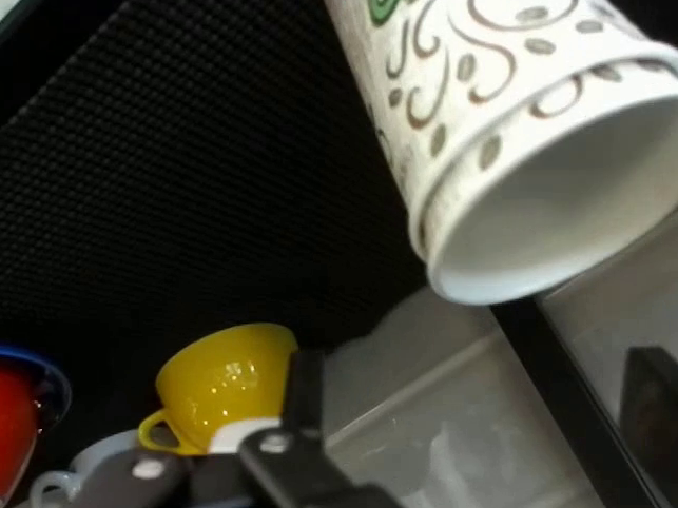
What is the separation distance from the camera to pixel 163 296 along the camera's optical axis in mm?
396

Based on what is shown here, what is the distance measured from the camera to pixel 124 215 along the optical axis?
13.13 inches

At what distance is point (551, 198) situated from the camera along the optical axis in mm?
232

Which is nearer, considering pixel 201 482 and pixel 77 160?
pixel 201 482

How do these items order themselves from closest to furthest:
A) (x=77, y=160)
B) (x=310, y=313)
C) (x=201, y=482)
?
(x=201, y=482)
(x=77, y=160)
(x=310, y=313)

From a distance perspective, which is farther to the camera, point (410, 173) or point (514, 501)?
point (514, 501)

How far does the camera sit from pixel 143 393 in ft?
1.562

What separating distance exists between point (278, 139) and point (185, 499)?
237mm

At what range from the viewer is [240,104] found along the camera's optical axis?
308 mm

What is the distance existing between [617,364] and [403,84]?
11.60 inches

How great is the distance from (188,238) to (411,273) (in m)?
0.175

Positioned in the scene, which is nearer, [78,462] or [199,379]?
[199,379]

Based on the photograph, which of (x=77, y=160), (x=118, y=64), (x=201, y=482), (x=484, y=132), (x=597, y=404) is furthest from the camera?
(x=597, y=404)

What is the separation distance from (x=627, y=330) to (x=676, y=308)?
0.094ft

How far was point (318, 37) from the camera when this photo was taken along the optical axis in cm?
29.7

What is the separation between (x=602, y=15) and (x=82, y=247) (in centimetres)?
23.4

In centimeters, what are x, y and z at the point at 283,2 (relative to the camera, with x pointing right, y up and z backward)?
(-2.0, 8.8, -27.7)

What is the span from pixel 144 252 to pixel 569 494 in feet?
0.909

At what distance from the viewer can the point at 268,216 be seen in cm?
37.7

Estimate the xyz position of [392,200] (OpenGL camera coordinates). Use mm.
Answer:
(28, 28, -413)

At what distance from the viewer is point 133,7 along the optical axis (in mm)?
253

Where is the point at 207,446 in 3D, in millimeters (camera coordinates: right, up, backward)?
(-79, -115, -455)

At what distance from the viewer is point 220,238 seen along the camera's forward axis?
0.375 metres
